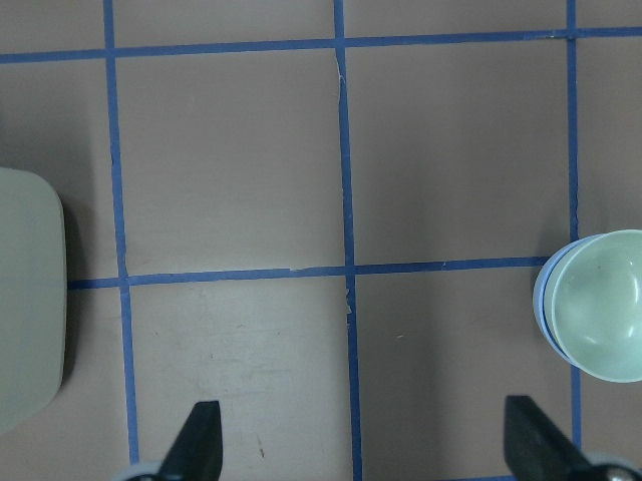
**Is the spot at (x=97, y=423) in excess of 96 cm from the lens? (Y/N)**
N

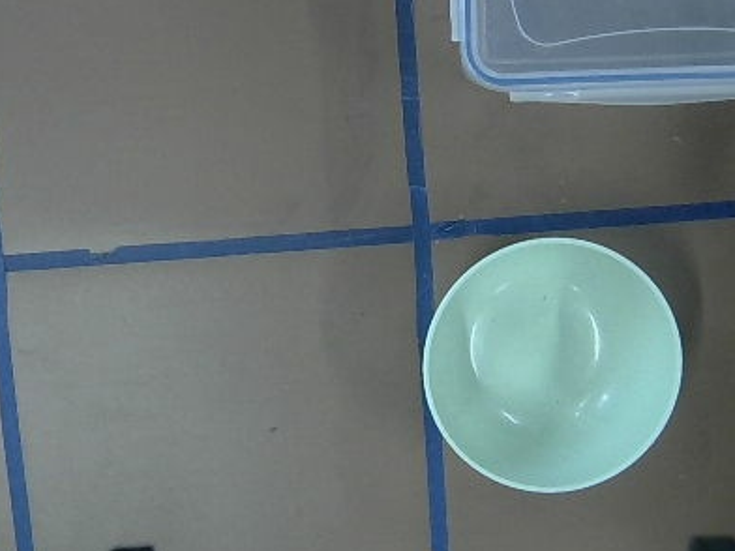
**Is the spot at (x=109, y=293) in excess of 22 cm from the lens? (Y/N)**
Y

